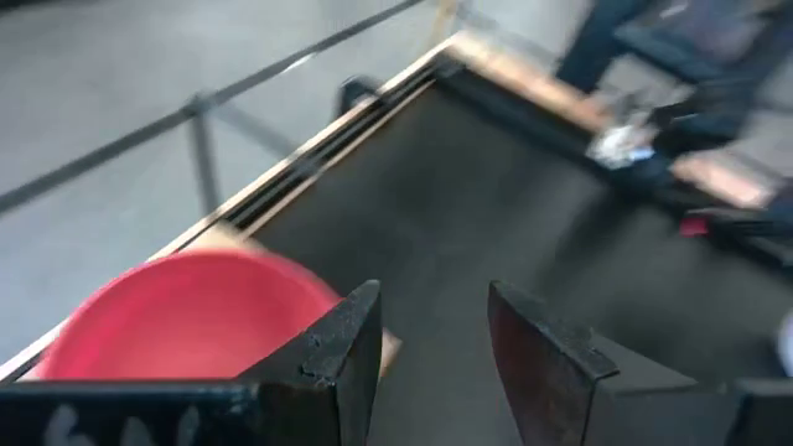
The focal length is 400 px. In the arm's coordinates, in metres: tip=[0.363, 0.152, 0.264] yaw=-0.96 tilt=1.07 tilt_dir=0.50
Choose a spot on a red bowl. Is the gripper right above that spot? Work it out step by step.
Red bowl: pixel (186, 315)
Where the gripper would land: below the picture
Gap right in the picture ≈ -0.122 m
Gap up in the picture ≈ 0.072 m
Picture right, in the arm's axes = (cos(yaw), sin(yaw)) = (cos(-0.96), sin(-0.96)) = (0.574, -0.819)
Picture up, in the arm's axes = (-sin(yaw), cos(yaw)) = (0.819, 0.574)
Move = gap right · picture right + gap up · picture up = -0.122 · (0.574, -0.819) + 0.072 · (0.819, 0.574) = (-0.011, 0.141) m
New position = tip + move = (0.363, 0.152) + (-0.011, 0.141) = (0.352, 0.293) m
Length of the move = √((-0.011)² + 0.141²) = 0.141 m
Lined up (within 0.02 m)? 0.141 ≥ 0.02, so no
